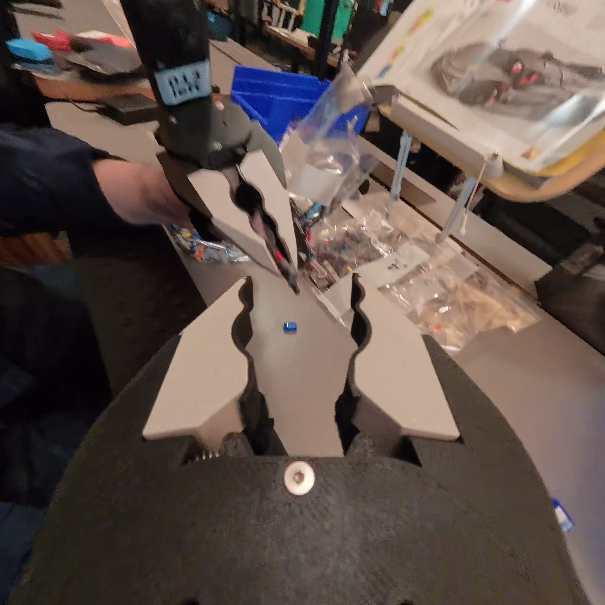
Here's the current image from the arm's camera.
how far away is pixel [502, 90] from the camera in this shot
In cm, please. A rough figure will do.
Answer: 32
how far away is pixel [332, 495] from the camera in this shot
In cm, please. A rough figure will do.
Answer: 5
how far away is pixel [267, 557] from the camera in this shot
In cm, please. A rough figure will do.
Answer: 4
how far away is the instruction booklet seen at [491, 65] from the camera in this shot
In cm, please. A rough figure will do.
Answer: 33
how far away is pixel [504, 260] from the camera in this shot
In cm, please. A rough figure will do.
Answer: 52
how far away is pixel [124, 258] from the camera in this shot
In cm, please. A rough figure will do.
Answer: 29
